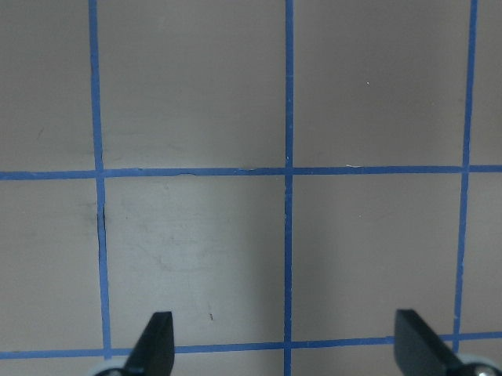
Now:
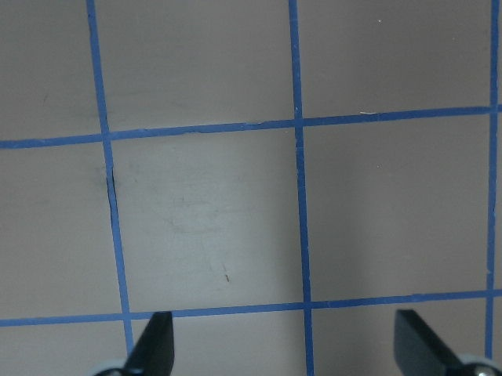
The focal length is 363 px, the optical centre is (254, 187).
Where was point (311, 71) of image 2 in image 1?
[303, 124]
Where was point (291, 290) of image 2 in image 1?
[272, 329]
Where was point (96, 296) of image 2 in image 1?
[78, 331]
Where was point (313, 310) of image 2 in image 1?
[293, 350]
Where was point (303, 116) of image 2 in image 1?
[294, 165]
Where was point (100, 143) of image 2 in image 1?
[93, 180]
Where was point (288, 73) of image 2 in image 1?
[281, 124]
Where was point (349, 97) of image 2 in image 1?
[337, 150]
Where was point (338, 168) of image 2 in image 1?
[323, 216]
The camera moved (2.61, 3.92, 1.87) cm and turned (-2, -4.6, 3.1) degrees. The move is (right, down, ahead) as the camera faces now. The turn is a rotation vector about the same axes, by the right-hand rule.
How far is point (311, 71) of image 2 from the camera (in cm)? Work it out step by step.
In image 1: (303, 124)
Lens distortion: small
Corrected for the turn = (303, 124) rotated by (2, 4.6, -3.1) degrees = (330, 106)
Disparity in y = 106 - 71 = 35 px
Pixels from centre = 106 - 187 = -81 px
Depth = (focal length · move down - pixels from centre · move ahead) / disparity = (363 · 3.92 - (-81) · 1.87) / 35 = (1422.96 - (-151.47)) / 35 = 1574.43 / 35 = 45.0 cm
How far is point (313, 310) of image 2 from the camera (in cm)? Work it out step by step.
In image 1: (293, 350)
Lens distortion: small
Corrected for the turn = (293, 350) rotated by (2, 4.6, -3.1) degrees = (330, 334)
Disparity in y = 334 - 310 = 24 px
Pixels from centre = 334 - 187 = 147 px
Depth = (focal length · move down - pixels from centre · move ahead) / disparity = (363 · 3.92 - 147 · 1.87) / 24 = (1422.96 - 274.89) / 24 = 1148.07 / 24 = 47.8 cm
